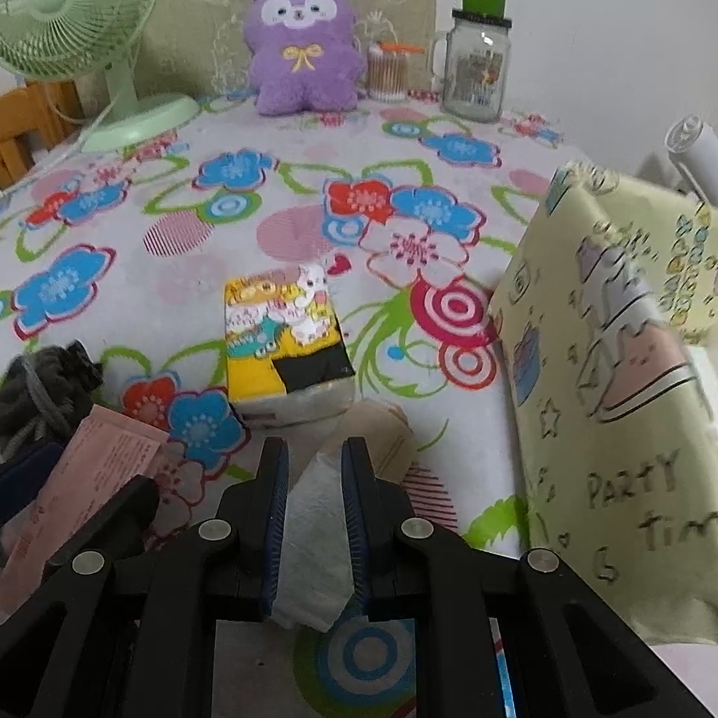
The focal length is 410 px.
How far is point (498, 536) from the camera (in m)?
0.138
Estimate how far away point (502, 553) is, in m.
0.134
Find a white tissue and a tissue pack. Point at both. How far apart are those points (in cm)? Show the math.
White tissue: at (314, 547), depth ~ 12.3 cm
Tissue pack: at (286, 345), depth ~ 17.4 cm
Gap across the image ~ 6.8 cm
Depth gap = 17.4 - 12.3 = 5.1 cm
Total distance = sqrt(gap across the image**2 + depth gap**2) = sqrt(6.8**2 + 5.1**2) = 8.5 cm
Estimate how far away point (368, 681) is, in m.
0.107
